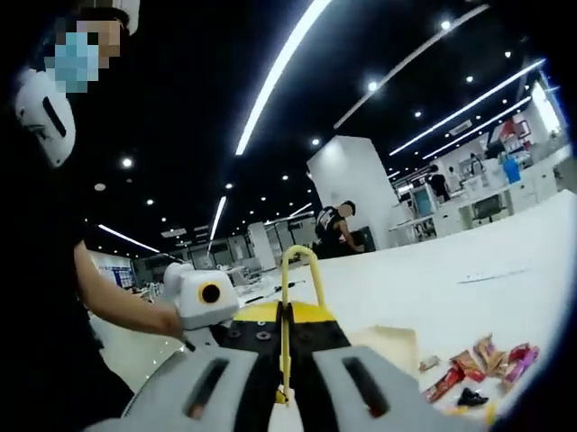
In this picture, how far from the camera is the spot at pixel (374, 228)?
2.79 metres

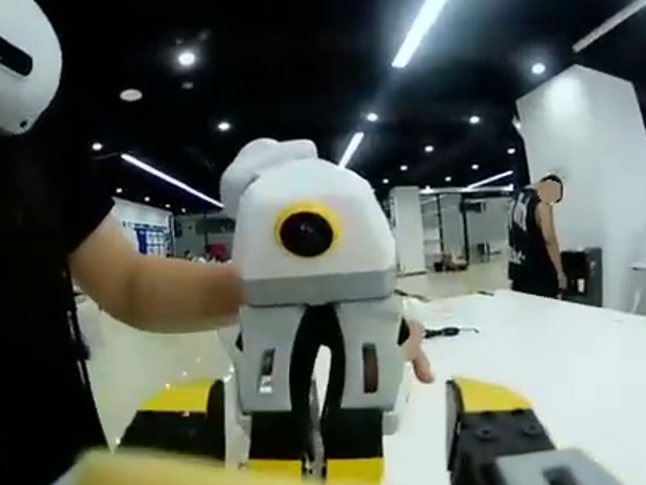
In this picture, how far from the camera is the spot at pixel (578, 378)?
0.58 metres

